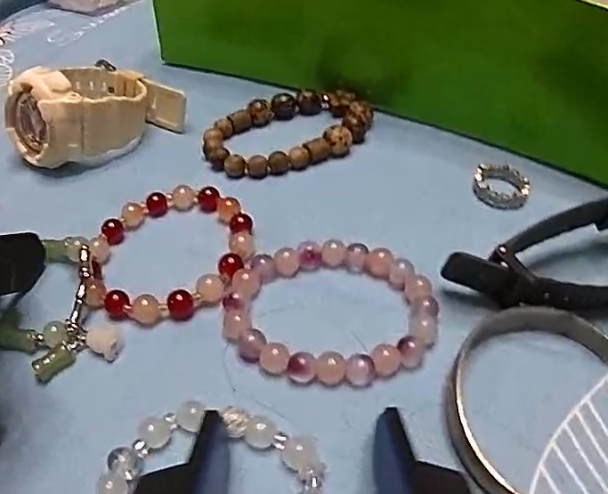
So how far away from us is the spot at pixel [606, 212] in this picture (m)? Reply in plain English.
The range from the camera to the spot at pixel [606, 212] is 0.162 metres.

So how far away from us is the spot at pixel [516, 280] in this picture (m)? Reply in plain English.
The range from the camera to the spot at pixel [516, 280] is 0.148 metres.

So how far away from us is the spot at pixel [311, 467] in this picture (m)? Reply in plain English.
The range from the camera to the spot at pixel [311, 467] is 0.121 metres.

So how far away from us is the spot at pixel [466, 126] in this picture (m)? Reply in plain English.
The range from the camera to the spot at pixel [466, 126] is 0.224 metres.

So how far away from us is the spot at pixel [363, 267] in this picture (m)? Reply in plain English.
The range from the camera to the spot at pixel [363, 267] is 0.169 metres.

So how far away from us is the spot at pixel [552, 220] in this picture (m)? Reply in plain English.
The range from the camera to the spot at pixel [552, 220] is 0.161 metres.

